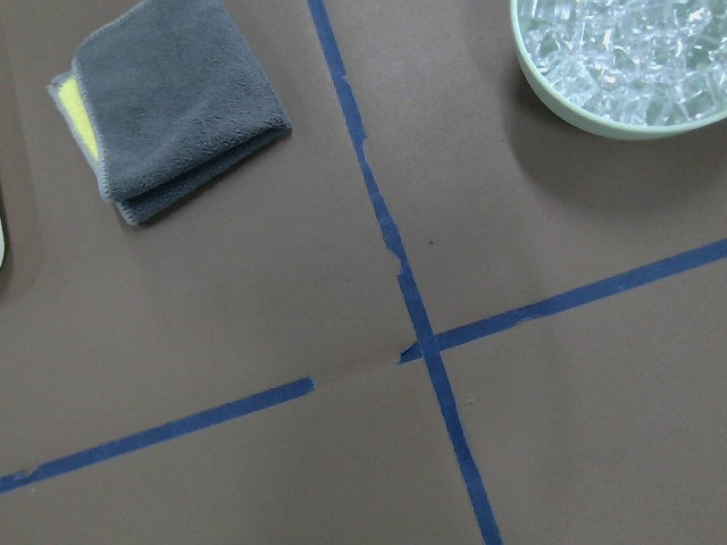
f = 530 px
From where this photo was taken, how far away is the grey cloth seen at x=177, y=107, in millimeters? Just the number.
330
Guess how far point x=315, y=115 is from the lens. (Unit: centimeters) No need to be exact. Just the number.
33
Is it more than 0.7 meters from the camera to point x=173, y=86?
No.
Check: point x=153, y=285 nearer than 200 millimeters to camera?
No.
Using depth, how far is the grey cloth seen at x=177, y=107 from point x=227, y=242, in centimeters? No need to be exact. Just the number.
9
